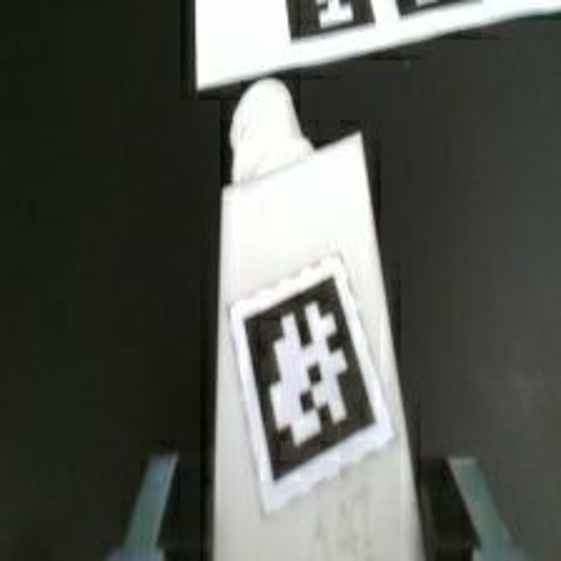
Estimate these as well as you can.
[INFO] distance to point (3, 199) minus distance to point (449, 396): 1.8 in
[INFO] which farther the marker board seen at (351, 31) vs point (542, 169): the marker board seen at (351, 31)
